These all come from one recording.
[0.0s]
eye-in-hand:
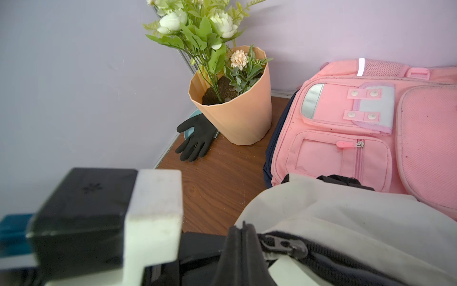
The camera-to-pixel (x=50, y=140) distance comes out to 40.5 cm.
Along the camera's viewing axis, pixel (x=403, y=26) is 29.7 cm out.
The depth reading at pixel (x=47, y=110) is 39.0 cm.
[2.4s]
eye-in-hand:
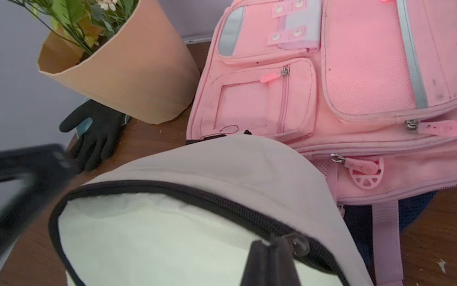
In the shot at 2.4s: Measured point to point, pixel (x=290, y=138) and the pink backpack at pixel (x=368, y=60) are 12.6 cm apart.
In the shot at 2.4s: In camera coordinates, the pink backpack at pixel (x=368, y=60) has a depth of 25.6 cm.
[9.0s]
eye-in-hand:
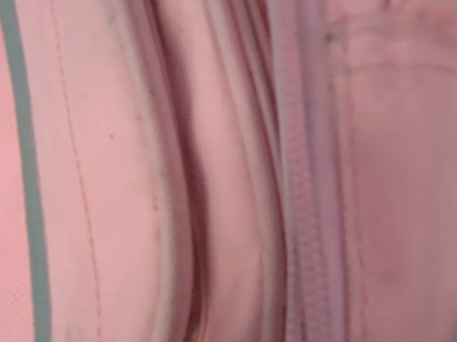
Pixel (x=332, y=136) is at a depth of 6.7 cm.
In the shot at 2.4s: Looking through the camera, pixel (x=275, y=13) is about 35.4 cm away.
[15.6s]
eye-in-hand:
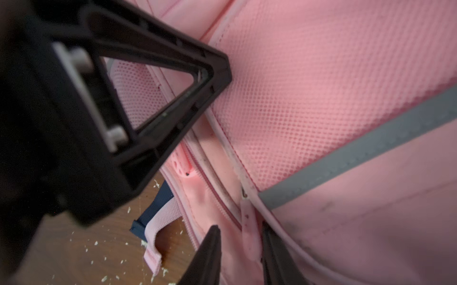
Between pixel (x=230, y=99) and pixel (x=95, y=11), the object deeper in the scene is pixel (x=230, y=99).
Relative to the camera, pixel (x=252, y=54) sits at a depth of 9.2 cm.
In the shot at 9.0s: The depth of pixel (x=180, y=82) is 9.4 cm.
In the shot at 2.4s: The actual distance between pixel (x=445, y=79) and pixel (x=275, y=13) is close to 24.3 cm.
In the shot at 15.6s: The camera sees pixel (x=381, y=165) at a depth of 6.7 cm.
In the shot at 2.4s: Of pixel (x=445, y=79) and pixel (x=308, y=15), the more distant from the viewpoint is pixel (x=308, y=15).
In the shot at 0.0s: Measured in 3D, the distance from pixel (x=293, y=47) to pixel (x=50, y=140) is 66.7 cm.
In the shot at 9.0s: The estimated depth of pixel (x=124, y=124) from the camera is 9.7 cm.
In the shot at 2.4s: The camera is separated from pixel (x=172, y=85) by 43.0 cm.
